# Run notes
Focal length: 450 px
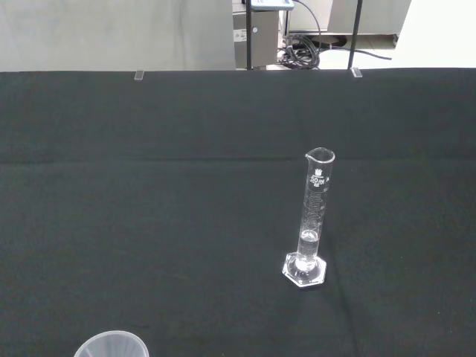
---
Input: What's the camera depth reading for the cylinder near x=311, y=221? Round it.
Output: 0.55m
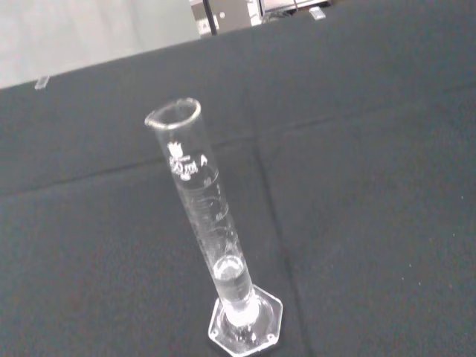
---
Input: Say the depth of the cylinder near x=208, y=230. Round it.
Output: 0.29m
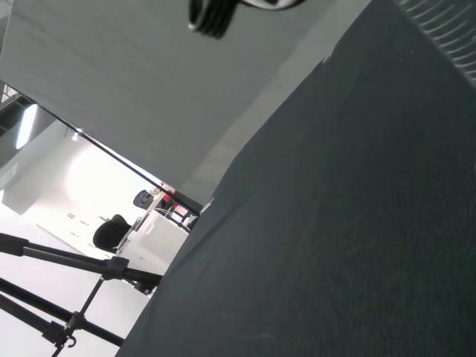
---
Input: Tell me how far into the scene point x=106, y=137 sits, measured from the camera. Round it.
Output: 2.29m
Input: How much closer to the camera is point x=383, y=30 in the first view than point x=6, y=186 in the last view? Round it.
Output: 4.30m
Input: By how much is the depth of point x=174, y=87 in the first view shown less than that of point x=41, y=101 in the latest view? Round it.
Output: 1.22m
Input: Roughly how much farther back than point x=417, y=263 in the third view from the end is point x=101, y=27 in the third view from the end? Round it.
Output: 1.43m
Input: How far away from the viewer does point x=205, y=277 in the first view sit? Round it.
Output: 0.61m
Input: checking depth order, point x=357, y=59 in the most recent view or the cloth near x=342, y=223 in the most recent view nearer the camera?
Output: the cloth near x=342, y=223 in the most recent view
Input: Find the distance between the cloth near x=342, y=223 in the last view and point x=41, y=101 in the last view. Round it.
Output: 2.25m
